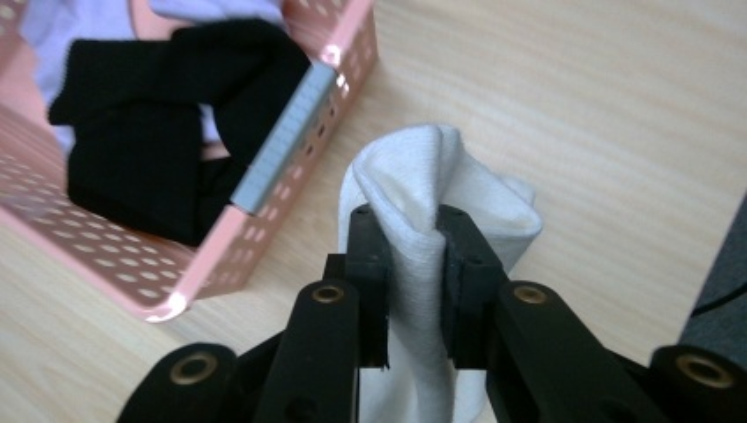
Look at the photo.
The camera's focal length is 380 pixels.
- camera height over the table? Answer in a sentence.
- The lens's height over the table is 24.5 cm.
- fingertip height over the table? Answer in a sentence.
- The fingertips are 13.3 cm off the table.
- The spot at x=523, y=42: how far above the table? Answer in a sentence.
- Relative to the table, the height of the spot at x=523, y=42 is 0.0 cm.
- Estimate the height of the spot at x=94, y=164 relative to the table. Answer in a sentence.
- Measured up from the table, the spot at x=94, y=164 is at 3.5 cm.
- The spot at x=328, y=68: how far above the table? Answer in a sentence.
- Measured up from the table, the spot at x=328, y=68 is at 8.2 cm.
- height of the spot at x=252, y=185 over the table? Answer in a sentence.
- The spot at x=252, y=185 is 8.3 cm above the table.
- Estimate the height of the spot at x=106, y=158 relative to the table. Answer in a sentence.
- Relative to the table, the height of the spot at x=106, y=158 is 3.4 cm.
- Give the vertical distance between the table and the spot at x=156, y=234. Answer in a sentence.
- Measured up from the table, the spot at x=156, y=234 is at 1.7 cm.
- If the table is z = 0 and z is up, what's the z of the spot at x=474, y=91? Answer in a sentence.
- The spot at x=474, y=91 is 0.0 cm above the table.
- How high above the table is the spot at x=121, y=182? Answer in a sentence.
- The spot at x=121, y=182 is 3.1 cm above the table.
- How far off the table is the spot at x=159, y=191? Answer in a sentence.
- The spot at x=159, y=191 is 2.5 cm above the table.
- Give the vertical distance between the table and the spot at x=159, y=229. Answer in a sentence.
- Relative to the table, the height of the spot at x=159, y=229 is 2.0 cm.
